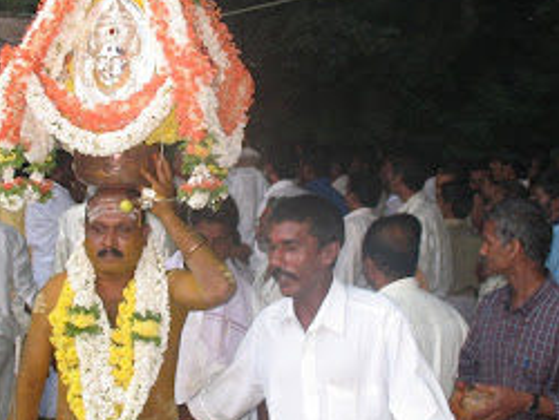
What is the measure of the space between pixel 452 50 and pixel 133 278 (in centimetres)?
1986

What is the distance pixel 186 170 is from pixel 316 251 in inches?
26.5

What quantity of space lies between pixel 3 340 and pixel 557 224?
3.51m

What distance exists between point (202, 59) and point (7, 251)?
9.99 ft

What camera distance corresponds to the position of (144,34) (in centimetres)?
471

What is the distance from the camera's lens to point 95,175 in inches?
179

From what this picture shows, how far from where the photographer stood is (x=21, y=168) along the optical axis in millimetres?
5009

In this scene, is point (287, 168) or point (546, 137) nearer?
point (287, 168)

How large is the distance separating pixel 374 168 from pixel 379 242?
31.3 ft

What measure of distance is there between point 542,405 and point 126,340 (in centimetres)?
150

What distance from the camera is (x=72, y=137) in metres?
4.54

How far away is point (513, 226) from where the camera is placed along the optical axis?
440 cm

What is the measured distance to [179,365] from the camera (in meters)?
5.75

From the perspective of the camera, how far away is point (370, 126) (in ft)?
73.4

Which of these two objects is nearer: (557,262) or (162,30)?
(162,30)

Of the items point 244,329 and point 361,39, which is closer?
point 244,329

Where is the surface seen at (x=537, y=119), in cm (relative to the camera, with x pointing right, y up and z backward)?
(531, 187, -2542)

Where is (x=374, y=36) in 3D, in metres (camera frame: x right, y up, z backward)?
(1.64, 3.00, -21.14)

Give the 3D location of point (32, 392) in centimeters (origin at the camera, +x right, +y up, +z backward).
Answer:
(-95, -70, -464)

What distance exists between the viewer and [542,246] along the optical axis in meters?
4.40

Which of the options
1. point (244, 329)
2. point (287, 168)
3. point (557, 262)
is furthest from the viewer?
point (287, 168)

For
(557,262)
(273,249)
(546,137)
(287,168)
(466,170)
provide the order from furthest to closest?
1. (546,137)
2. (287,168)
3. (466,170)
4. (557,262)
5. (273,249)

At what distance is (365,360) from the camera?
4.05 metres
